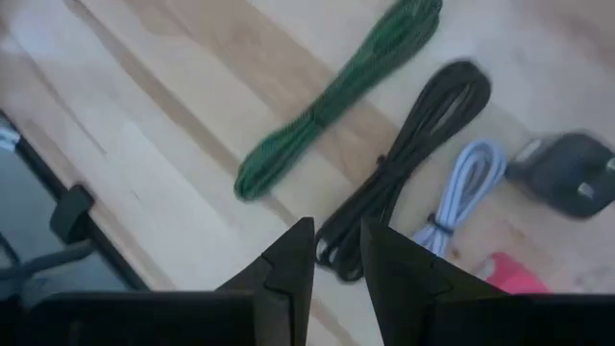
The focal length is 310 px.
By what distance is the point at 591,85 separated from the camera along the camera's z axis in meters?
0.161

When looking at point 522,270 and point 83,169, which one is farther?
point 83,169

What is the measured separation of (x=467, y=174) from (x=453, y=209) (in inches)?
0.80

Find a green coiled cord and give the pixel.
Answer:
[335, 95]

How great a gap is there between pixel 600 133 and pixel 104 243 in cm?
36.9

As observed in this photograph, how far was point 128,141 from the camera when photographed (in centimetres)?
26.2

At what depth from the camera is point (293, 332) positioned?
6.1 centimetres

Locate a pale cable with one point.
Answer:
(462,187)

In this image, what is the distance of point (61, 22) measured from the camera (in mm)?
278

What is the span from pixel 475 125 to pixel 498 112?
1.3cm

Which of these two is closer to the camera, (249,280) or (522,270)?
(249,280)

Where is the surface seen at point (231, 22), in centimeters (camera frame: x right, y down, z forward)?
(-5.6, -11.0, 22.3)

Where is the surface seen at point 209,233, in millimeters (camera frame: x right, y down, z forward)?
(-77, 45, 242)

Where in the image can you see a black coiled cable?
[403,162]

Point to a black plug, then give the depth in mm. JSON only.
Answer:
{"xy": [572, 173], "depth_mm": 134}

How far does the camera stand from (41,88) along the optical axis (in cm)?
29.1

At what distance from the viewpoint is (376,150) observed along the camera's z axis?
0.198 metres

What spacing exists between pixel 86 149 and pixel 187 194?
0.117 metres

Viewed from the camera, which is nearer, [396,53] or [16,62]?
[396,53]

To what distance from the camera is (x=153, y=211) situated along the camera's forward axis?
0.259 m

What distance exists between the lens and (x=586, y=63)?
161mm
